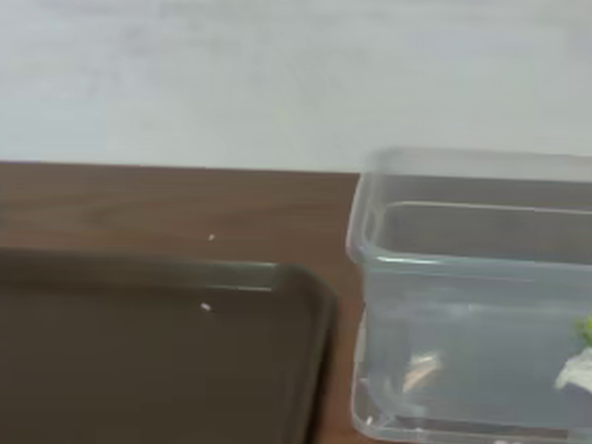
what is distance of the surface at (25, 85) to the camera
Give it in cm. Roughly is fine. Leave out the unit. 63
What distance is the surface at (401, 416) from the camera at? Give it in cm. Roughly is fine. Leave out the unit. 33
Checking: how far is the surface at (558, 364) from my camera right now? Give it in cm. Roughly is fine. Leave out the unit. 31
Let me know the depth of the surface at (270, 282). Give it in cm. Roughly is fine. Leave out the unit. 45
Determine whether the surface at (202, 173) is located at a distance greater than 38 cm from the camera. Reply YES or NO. YES
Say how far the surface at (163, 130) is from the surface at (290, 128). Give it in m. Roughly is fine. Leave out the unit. 0.12
